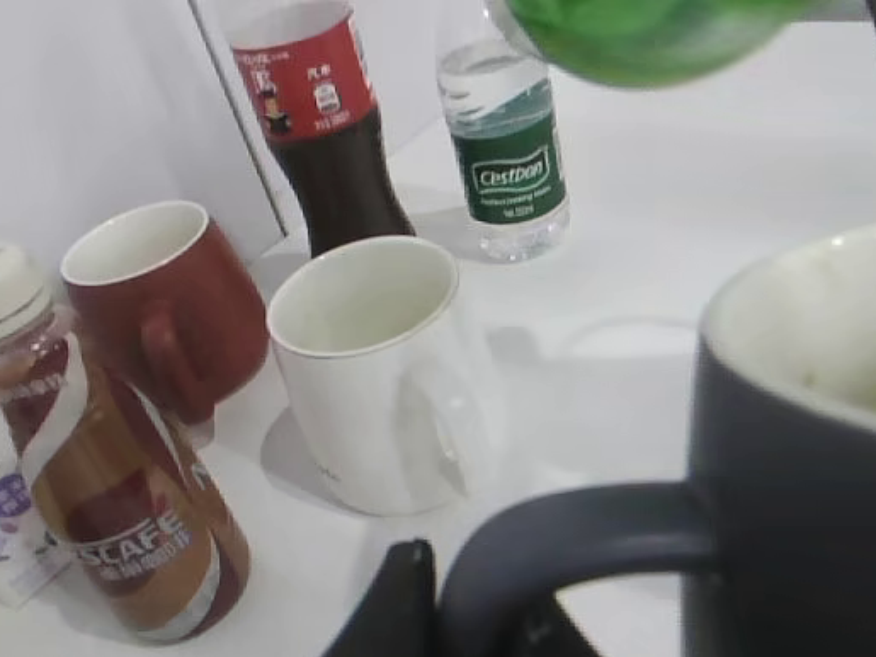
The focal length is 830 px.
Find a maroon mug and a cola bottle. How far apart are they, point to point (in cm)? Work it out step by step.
Maroon mug: pixel (165, 308), depth ≈ 40.8 cm
Cola bottle: pixel (315, 113), depth ≈ 40.6 cm
Offset across the image ≈ 11.9 cm
Depth offset = 40.8 − 40.6 = 0.2 cm
Total distance = √(offset across the image² + depth offset²) = √(11.9² + 0.2²) = 11.9 cm
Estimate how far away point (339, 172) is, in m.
0.43
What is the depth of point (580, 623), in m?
0.30
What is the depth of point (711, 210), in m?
0.48
